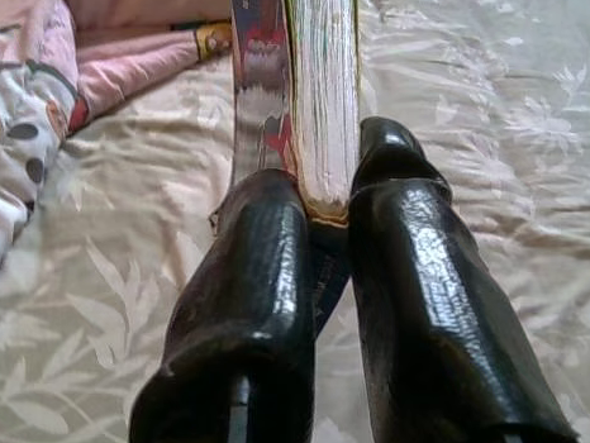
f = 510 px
3D dist pixel (547, 242) to pixel (331, 138) (centimeters) = 44
closest between pixel (148, 194) and pixel (331, 138) = pixel (331, 138)
Euclidean distance pixel (532, 72) to pixel (479, 198) (centimeters) = 24
more remote of pixel (69, 199) and pixel (336, 239) = pixel (69, 199)
greater camera distance (pixel (532, 72), pixel (479, 198)) = pixel (532, 72)
